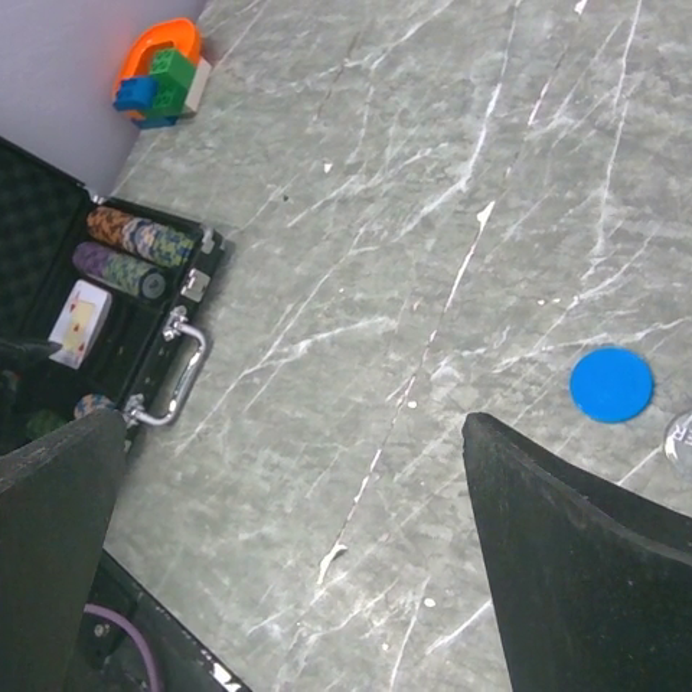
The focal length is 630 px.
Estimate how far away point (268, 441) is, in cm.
54.9
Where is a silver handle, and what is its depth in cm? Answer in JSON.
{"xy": [178, 327], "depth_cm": 61.0}
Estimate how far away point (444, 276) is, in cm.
50.4
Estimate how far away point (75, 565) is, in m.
0.121
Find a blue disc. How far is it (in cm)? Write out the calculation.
Pixel: (610, 375)
Edges: (584, 357), (639, 412)
Span in pixels = √((639 - 584)² + (412 - 357)²) = 78 px
Real span ≈ 4.9 cm
Distance from the camera = focal length · real span / span in pixels = 630 · 4.9 / 78 = 39.6 cm
